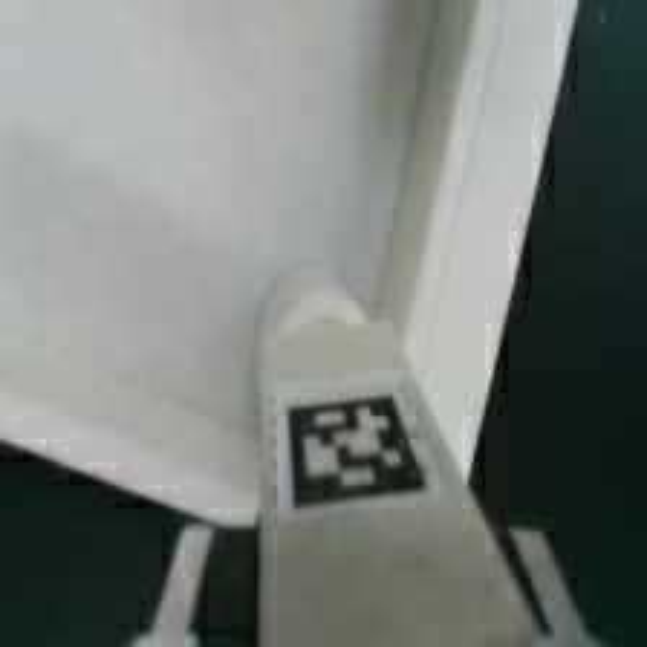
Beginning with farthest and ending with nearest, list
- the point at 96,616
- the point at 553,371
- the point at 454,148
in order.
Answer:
1. the point at 553,371
2. the point at 96,616
3. the point at 454,148

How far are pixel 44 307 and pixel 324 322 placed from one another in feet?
0.256

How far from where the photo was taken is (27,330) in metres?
0.127

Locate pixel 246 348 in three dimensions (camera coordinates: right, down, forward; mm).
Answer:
(-25, 5, 141)

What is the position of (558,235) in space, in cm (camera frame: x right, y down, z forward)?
(8.1, -1.6, 16.0)

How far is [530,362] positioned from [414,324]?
6.4cm

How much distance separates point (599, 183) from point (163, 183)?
5.73 inches

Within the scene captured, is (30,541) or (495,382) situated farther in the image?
(495,382)

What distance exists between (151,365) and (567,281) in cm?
14.1

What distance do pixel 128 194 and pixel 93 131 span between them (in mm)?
13

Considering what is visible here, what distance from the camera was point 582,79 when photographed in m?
0.154

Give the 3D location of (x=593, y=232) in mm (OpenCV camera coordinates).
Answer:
(94, -17, 163)

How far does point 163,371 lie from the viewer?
0.446ft

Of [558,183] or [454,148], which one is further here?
[558,183]

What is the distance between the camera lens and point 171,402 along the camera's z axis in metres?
0.138

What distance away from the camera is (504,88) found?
120mm

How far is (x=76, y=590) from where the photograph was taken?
140 millimetres

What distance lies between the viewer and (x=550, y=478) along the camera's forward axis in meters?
0.173

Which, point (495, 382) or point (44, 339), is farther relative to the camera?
point (495, 382)

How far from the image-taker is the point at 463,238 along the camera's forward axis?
0.123 m

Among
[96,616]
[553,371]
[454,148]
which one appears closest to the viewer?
[454,148]

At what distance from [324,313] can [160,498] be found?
1.92 inches

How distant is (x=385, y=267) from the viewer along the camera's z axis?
5.67 inches
